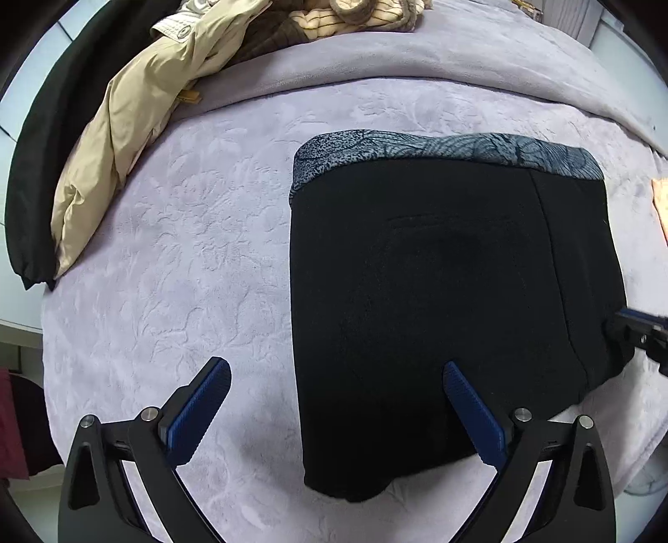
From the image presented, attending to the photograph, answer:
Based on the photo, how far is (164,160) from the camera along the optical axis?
22.2 centimetres

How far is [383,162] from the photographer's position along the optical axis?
0.467 feet

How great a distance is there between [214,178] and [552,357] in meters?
0.303

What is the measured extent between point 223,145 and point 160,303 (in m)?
0.166

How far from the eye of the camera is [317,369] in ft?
0.421

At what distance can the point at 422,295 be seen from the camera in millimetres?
131

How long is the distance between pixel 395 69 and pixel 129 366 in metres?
0.429

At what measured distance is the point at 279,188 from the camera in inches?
7.83

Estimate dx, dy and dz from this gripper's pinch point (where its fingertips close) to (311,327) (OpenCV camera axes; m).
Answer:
(-0.013, -0.012, 0.004)

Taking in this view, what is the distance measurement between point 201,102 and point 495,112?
0.352 m

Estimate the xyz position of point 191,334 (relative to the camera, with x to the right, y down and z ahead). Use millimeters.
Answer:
(-114, 40, 177)

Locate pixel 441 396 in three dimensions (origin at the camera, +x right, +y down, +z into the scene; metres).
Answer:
(0.054, 0.058, 0.116)

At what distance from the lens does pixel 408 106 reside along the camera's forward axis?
8.33 inches

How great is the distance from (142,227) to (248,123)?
6.15 inches

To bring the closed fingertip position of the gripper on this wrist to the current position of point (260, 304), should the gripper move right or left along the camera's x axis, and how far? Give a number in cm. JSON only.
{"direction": "left", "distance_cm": 5.3}

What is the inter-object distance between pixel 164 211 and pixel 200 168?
0.185ft

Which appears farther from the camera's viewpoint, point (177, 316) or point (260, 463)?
point (177, 316)

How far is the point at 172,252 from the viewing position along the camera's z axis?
7.70 inches

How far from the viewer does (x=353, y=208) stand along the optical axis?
5.57 inches

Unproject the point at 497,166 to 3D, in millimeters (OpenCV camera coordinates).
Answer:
(111, -80, 139)

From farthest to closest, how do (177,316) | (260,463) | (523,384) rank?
1. (177,316)
2. (260,463)
3. (523,384)

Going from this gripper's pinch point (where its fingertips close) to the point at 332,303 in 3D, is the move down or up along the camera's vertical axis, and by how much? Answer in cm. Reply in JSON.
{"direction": "up", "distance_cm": 2.5}

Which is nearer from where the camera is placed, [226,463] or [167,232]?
[226,463]

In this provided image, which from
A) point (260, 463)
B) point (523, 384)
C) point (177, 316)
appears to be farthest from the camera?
point (177, 316)

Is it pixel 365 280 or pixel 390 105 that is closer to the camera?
pixel 365 280

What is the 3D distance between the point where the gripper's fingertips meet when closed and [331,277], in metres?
0.038

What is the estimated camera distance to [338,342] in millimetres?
129
